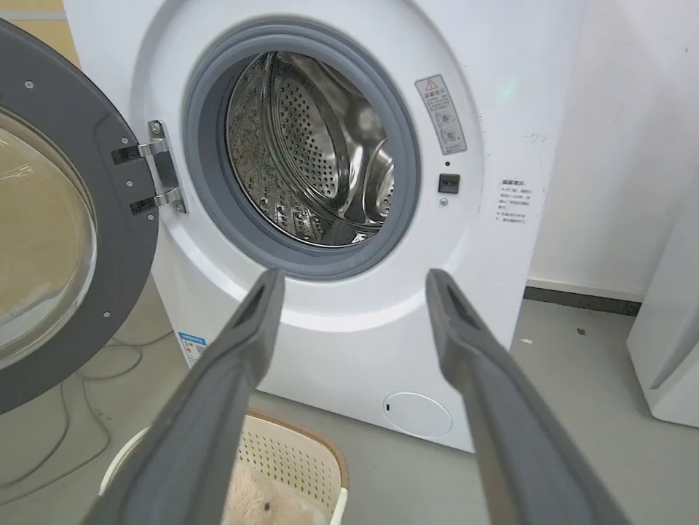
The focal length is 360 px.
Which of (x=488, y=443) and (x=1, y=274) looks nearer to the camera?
(x=488, y=443)

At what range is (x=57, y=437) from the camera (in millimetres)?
694

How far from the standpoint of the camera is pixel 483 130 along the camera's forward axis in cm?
34.6

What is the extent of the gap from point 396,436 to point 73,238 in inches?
23.57

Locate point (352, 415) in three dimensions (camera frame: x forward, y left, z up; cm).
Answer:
(66.1, -0.6, -27.9)

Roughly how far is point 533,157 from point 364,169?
51.4 cm

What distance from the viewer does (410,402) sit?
0.587 meters

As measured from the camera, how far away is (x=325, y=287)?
0.543m

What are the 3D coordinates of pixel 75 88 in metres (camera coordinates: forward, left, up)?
(0.405, 0.319, 0.202)

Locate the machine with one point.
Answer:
[470, 286]

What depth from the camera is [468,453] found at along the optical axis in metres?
0.628

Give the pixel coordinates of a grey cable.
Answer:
(60, 440)

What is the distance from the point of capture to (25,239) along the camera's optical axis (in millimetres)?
417

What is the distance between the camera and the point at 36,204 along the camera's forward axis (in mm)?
412

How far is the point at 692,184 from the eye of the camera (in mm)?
582

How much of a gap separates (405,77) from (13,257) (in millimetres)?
496

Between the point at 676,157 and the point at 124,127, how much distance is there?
0.979m

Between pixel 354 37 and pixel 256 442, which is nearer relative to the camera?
pixel 354 37
